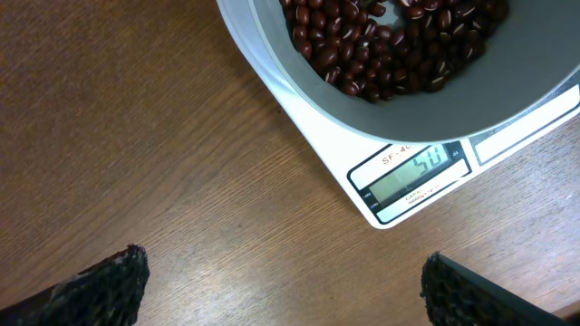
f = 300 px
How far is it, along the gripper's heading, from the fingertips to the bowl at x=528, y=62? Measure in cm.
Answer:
The bowl at x=528, y=62 lies ahead of the gripper tips, along the gripper axis, by 4 centimeters.
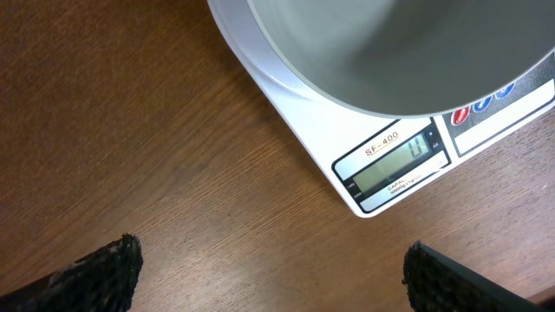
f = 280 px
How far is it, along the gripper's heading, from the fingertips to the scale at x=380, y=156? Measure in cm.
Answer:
The scale at x=380, y=156 lies ahead of the gripper tips, along the gripper axis, by 9 centimeters.
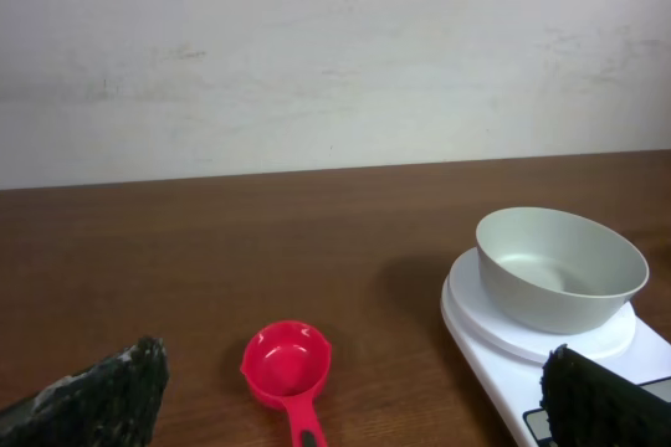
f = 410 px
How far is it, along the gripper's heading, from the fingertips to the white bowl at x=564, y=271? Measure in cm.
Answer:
The white bowl at x=564, y=271 lies ahead of the gripper tips, along the gripper axis, by 22 centimeters.
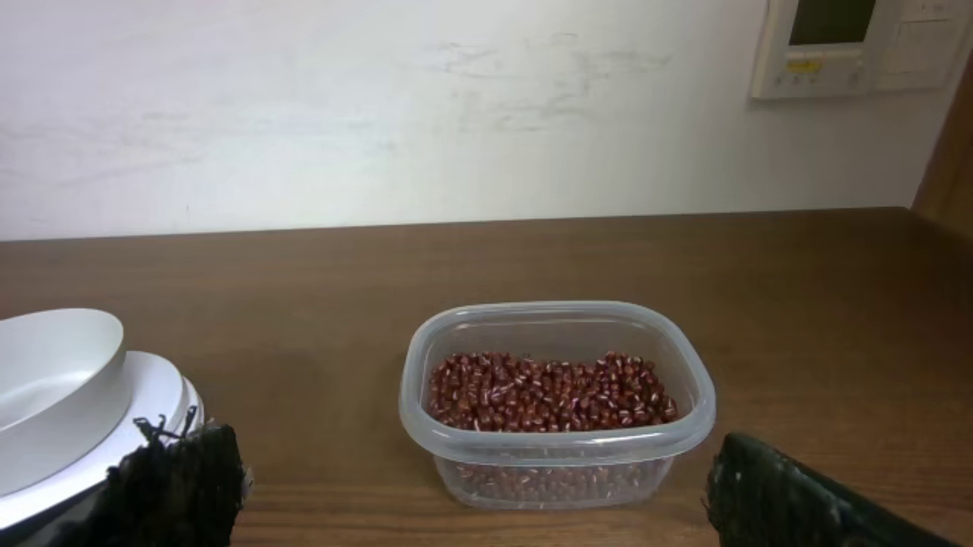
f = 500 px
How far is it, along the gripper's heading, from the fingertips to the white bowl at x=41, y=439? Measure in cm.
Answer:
The white bowl at x=41, y=439 lies ahead of the gripper tips, along the gripper axis, by 11 centimeters.
